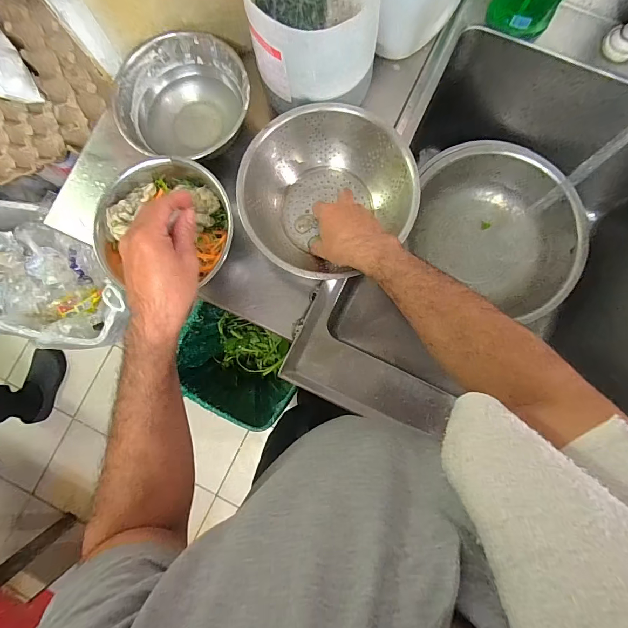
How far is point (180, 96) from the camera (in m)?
0.446
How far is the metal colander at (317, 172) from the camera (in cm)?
46.0
